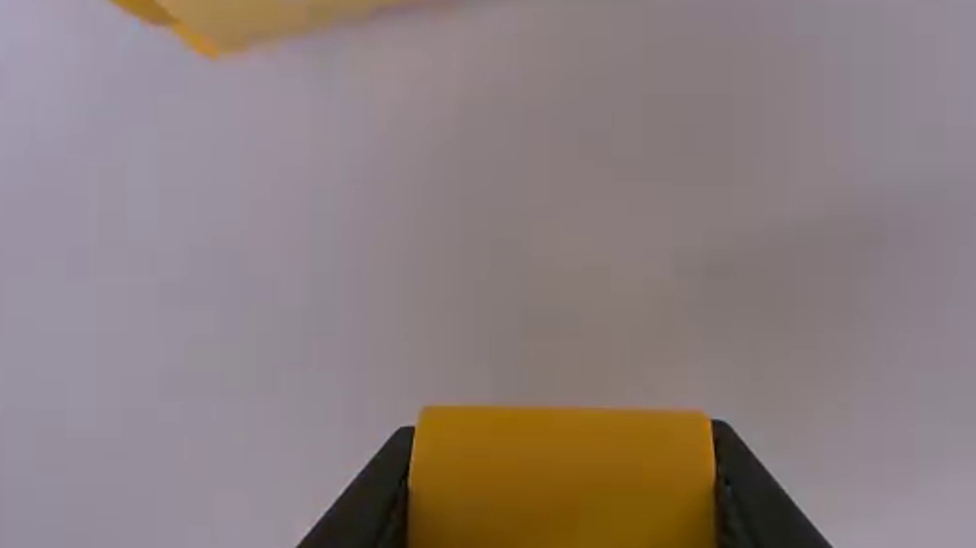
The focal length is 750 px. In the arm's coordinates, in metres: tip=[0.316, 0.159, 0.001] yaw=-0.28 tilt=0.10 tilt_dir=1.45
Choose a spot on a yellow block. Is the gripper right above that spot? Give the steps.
Yellow block: at (560, 526)
Where the gripper would land: (559, 467)
Gap right in the image ≈ 0.001 m
Gap up in the image ≈ 0.008 m (as if seen from straight overhead; perspective puts the point's pixel below the landing spot)
Image right, in the arm's axes = (cos(yaw), sin(yaw)) = (cos(-0.28), sin(-0.28)) = (0.961, -0.276)
Image up, in the arm's axes = (-sin(yaw), cos(yaw)) = (0.276, 0.961)
Move = gap right * image right + gap up * image up = 0.001 * (0.961, -0.276) + 0.008 * (0.276, 0.961) = (0.003, 0.007) m
New position = tip + move = (0.316, 0.159) + (0.003, 0.007) = (0.319, 0.166) m
Distance to move = sqrt(0.003^2 + 0.007^2) = 0.008 m
Lined up (within 0.02 m)? 0.008 < 0.02, so yes
